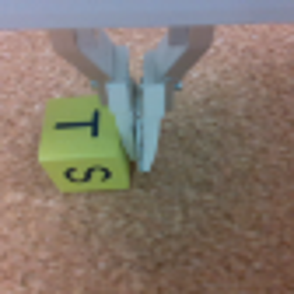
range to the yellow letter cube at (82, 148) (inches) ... 8.9
